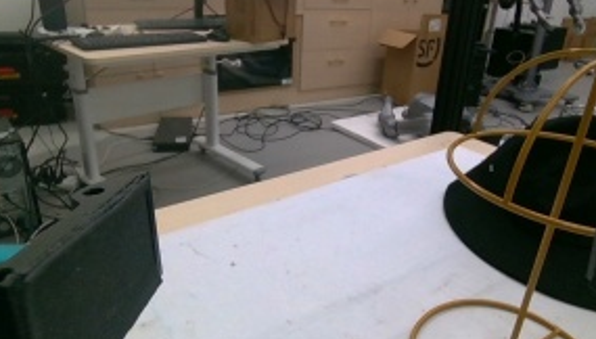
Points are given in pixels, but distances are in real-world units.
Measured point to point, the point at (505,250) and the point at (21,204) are 1.7 meters apart.
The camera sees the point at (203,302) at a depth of 0.4 meters.
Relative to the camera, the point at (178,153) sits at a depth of 2.4 meters.
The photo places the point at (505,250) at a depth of 0.5 meters.
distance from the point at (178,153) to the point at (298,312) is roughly 2.1 meters
